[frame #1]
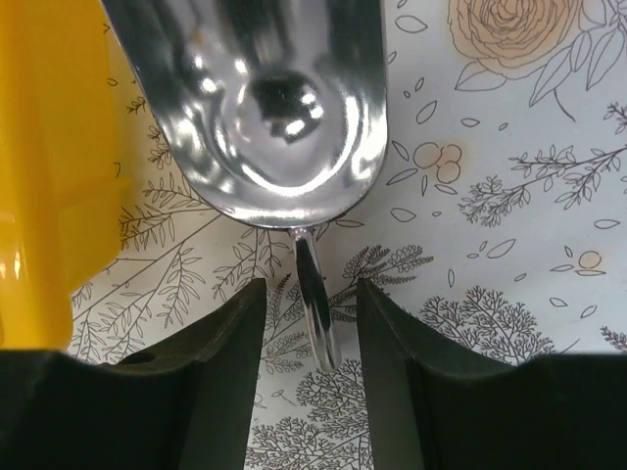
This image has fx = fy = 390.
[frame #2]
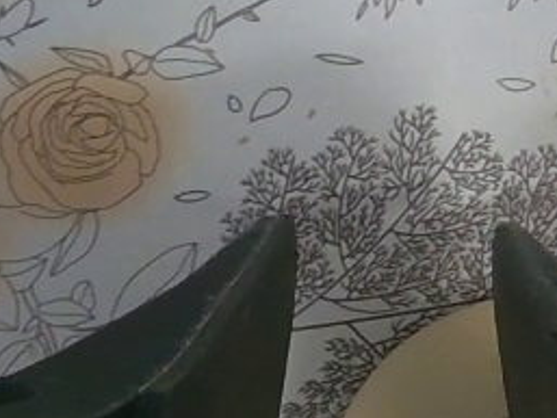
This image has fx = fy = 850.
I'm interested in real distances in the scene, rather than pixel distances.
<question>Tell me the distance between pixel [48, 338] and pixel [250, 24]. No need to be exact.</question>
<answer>~68 millimetres</answer>
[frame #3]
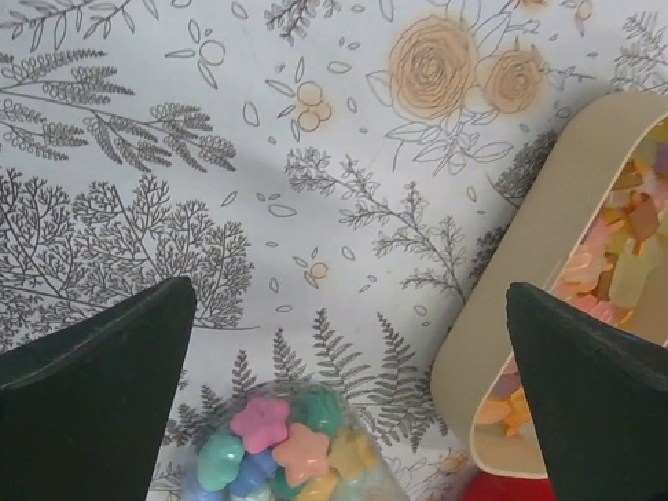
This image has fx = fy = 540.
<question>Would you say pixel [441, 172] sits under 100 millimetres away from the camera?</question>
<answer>No</answer>
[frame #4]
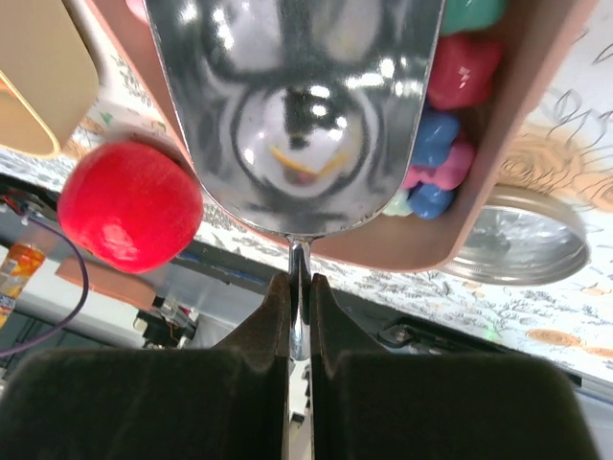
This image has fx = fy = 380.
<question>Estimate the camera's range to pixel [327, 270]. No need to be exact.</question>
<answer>~330 millimetres</answer>
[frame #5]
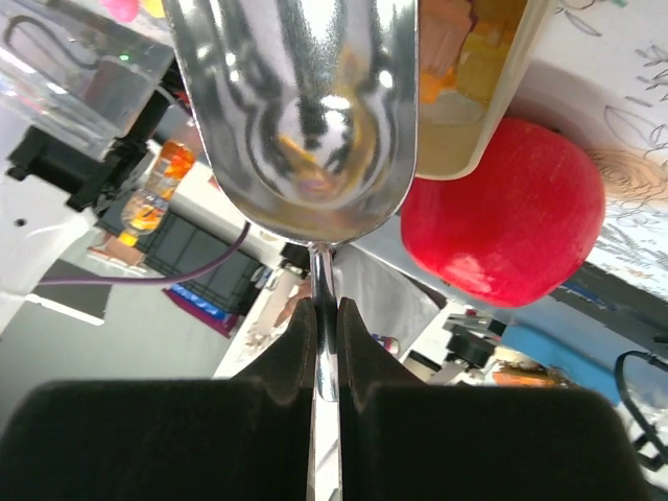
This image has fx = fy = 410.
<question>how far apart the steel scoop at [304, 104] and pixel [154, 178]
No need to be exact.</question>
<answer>~764 millimetres</answer>
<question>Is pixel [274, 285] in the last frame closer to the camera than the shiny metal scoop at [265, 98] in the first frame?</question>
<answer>No</answer>
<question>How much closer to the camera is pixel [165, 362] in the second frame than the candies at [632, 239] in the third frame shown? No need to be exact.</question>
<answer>169 millimetres</answer>
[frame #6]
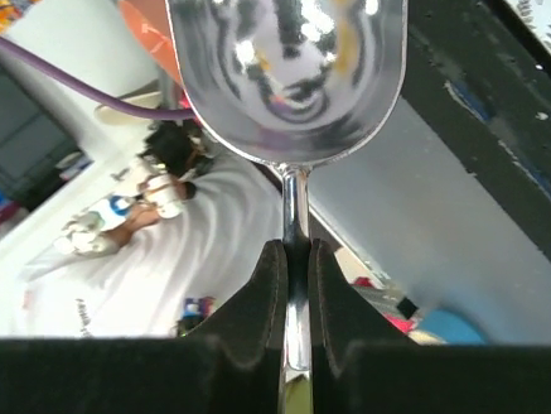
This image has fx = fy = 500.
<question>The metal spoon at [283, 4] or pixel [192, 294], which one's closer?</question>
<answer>The metal spoon at [283, 4]</answer>
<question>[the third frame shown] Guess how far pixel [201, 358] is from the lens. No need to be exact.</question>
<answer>~222 millimetres</answer>
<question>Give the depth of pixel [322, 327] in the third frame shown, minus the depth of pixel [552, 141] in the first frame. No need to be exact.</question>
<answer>109 millimetres</answer>
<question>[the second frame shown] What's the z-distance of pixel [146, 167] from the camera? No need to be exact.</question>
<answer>~157 millimetres</answer>
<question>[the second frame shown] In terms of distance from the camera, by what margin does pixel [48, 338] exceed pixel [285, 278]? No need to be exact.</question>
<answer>~25 millimetres</answer>
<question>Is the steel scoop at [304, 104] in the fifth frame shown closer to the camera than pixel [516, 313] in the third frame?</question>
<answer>Yes</answer>
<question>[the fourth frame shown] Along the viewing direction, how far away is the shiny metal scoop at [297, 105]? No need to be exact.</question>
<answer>~99 millimetres</answer>
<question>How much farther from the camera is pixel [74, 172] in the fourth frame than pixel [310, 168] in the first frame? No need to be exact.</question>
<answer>96 millimetres</answer>
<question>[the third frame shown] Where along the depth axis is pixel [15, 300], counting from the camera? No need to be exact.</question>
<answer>~186 millimetres</answer>
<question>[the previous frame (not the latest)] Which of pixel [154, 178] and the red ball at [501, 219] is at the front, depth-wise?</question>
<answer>The red ball at [501, 219]</answer>
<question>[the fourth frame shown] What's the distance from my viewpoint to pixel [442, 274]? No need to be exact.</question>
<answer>~262 millimetres</answer>
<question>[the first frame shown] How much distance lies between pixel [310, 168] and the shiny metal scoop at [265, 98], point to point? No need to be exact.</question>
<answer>~22 millimetres</answer>
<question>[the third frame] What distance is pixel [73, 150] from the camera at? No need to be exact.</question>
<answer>~174 millimetres</answer>
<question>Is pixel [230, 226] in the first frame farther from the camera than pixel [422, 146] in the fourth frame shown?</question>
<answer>Yes</answer>
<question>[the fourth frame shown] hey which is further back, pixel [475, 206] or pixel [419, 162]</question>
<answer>Pixel [419, 162]</answer>
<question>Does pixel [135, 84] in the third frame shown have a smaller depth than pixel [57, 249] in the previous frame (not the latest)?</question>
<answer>Yes</answer>
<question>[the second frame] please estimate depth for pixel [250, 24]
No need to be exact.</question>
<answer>~151 millimetres</answer>
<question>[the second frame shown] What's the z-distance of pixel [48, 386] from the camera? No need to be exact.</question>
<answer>~82 millimetres</answer>
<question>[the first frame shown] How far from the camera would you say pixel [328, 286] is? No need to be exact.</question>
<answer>~154 millimetres</answer>
